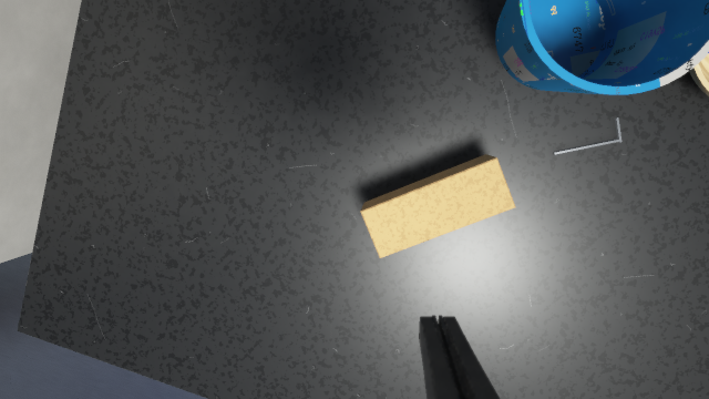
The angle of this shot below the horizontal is 80 degrees.
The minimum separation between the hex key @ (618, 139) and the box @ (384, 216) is 44 millimetres.
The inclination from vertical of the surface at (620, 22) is 6 degrees.
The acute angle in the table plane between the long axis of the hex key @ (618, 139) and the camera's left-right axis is 12 degrees.
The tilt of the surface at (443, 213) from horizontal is 0 degrees.
